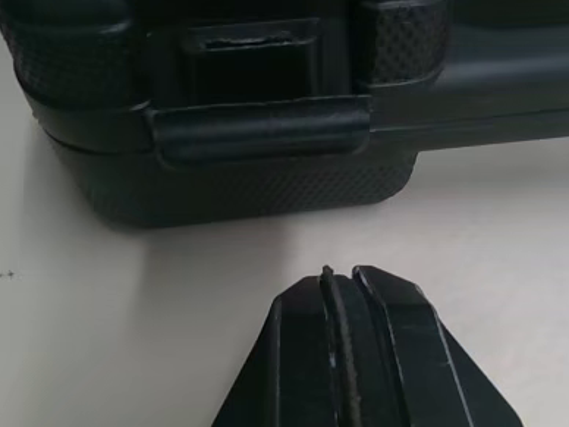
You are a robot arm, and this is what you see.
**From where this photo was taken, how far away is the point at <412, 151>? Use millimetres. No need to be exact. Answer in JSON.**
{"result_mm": 107}

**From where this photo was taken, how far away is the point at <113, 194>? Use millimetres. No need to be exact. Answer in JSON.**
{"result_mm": 103}

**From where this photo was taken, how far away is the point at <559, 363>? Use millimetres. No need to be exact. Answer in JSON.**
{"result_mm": 104}

